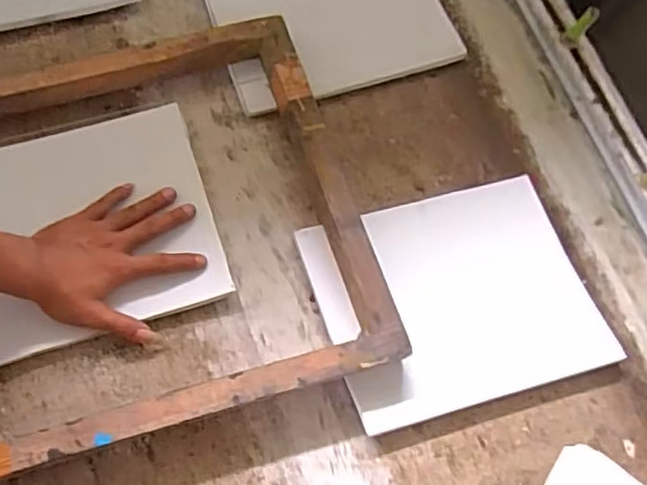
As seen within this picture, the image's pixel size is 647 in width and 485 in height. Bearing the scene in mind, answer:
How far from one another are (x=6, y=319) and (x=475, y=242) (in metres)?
0.48

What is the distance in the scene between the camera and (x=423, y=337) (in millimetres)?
658

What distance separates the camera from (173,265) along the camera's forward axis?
629 mm

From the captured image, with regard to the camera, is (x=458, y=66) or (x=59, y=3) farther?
(x=458, y=66)

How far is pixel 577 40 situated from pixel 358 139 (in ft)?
0.87

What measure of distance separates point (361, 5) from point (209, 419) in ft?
1.64

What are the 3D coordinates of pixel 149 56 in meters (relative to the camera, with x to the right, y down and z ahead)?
(-0.190, -0.201, 0.674)

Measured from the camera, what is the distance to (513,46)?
814 mm

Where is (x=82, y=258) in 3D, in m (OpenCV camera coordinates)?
(-0.231, 0.015, 0.586)

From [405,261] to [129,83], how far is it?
0.35 m

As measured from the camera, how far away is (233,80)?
28.55 inches

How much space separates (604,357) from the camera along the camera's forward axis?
0.68m

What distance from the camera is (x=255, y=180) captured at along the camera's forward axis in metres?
0.70

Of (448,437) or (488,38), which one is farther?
(488,38)

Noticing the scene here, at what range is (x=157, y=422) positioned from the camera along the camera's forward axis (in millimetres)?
550

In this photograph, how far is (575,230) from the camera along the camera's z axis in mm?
753

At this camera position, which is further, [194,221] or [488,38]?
[488,38]

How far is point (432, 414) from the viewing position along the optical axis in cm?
63.2

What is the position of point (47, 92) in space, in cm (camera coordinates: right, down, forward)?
(-29.6, -16.1, 65.2)

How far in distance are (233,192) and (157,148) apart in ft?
0.32

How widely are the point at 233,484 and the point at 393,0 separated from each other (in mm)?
560
